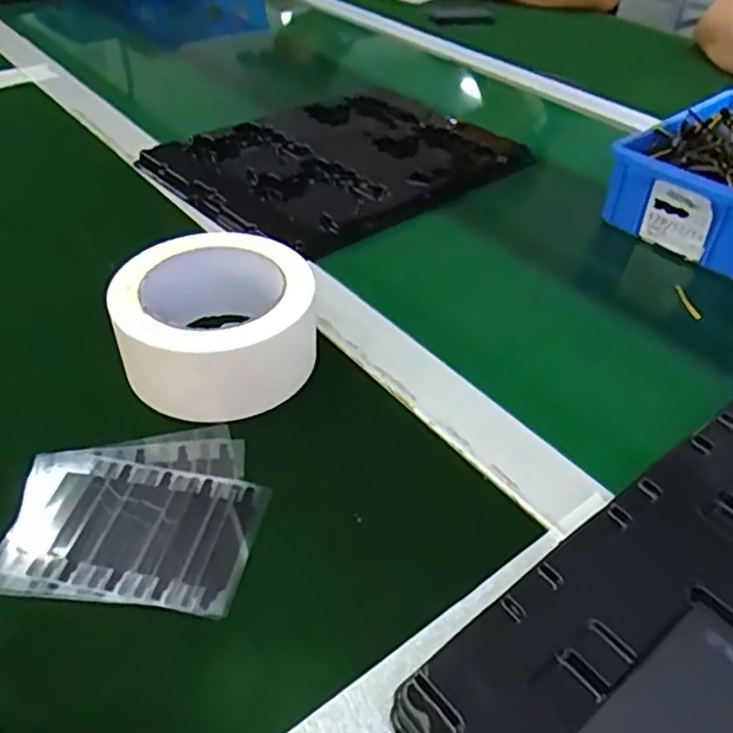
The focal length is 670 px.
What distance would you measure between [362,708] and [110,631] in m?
0.11

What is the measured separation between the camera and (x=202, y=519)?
1.058 ft

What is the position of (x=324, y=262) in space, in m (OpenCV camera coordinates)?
(-0.032, -0.080, 0.510)

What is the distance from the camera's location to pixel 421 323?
1.843 ft

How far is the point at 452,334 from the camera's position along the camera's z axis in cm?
56.8

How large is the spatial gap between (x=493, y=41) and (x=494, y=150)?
1.665ft

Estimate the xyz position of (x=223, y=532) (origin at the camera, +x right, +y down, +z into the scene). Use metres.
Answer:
(-0.068, 0.079, 0.317)

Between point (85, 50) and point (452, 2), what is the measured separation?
68.6cm

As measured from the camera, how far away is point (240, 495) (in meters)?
0.34

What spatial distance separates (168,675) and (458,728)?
4.59 inches

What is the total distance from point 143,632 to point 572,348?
40.9cm

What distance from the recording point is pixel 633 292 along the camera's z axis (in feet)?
1.79

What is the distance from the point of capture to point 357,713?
0.26m

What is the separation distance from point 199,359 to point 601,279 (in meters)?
0.37

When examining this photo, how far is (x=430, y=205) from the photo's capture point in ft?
1.85

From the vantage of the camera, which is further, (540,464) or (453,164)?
(453,164)

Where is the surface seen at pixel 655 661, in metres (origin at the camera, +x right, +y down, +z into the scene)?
(0.112, 0.115, 0.259)

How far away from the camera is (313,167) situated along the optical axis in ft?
1.97

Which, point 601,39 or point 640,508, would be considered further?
point 601,39

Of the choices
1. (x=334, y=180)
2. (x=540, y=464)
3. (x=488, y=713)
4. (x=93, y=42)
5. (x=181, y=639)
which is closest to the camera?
(x=488, y=713)

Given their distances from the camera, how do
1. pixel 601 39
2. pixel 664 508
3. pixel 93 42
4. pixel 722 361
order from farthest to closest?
1. pixel 93 42
2. pixel 601 39
3. pixel 722 361
4. pixel 664 508

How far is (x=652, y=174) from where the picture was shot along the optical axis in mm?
517

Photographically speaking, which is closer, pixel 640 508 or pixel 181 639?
pixel 181 639
